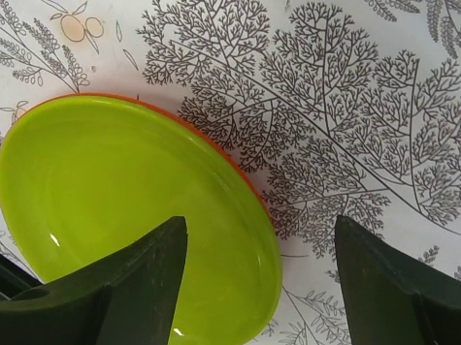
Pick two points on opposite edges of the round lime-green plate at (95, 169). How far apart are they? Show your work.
Real size ≈ 14.1 cm
Opposite edges: (5, 139), (278, 294)
Apparent size = √((278 − 5)² + (294 − 139)²) = 314 px
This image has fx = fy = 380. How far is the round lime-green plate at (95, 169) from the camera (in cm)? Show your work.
Distance from the camera = focal length × real size / apparent size = 380 × 14.1 / 314 = 17.1 cm
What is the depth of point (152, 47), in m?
0.159
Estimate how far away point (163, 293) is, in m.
0.114
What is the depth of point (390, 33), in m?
0.135
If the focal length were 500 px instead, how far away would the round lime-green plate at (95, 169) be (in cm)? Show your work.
Distance from the camera = focal length × real size / apparent size = 500 × 14.1 / 314 = 22.5 cm
